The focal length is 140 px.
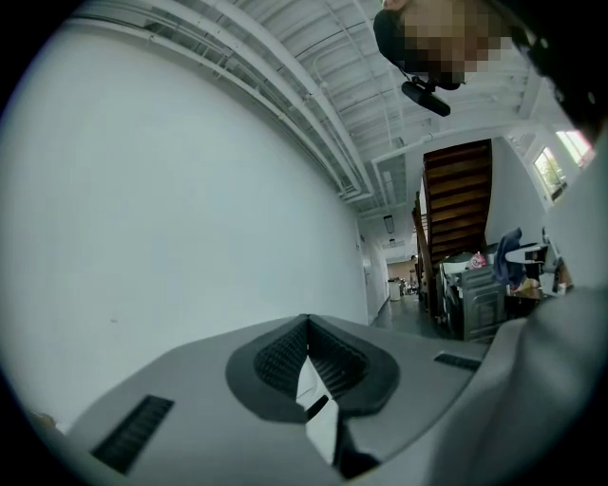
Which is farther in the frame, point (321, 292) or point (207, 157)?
point (321, 292)

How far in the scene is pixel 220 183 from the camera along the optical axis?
0.629 meters

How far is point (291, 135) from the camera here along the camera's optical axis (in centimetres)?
129.6

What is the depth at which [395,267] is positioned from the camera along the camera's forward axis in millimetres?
4593

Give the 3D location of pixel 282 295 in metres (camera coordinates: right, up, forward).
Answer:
(-0.124, -0.299, 0.823)

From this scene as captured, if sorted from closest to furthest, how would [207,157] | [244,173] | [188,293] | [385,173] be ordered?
[188,293], [207,157], [244,173], [385,173]

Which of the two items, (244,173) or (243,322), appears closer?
(243,322)

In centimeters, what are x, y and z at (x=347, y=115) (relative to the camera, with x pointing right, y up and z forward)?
(47.2, 141.0, 119.4)

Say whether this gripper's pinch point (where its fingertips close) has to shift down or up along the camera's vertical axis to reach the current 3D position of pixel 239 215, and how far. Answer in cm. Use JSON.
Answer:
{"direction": "up", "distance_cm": 20.7}

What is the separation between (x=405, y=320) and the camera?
2248 millimetres

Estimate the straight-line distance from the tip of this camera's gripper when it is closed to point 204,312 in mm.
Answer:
566

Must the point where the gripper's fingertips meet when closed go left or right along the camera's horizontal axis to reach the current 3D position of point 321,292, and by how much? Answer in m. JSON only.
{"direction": "right", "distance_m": 0.146}

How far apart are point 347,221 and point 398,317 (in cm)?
231.7

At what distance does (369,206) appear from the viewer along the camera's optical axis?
272.6 centimetres

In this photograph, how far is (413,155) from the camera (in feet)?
4.532

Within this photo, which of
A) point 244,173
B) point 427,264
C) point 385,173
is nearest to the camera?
point 244,173

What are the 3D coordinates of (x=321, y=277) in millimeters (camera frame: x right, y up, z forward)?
(158, -281, 1226)

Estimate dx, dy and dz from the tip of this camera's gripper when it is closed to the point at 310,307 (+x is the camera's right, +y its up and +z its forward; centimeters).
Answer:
(4.2, -40.3, 90.2)

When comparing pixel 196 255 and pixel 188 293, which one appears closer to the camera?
pixel 188 293

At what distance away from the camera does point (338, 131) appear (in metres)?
1.109

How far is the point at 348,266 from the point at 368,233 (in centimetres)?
198.9

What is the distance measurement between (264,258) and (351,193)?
183.6 centimetres

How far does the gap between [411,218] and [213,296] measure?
4.058 metres

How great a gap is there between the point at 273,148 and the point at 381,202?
231.7 cm

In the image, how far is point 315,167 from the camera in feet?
5.409

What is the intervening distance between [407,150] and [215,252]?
205.9 centimetres

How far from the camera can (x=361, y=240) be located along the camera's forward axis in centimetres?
272.1
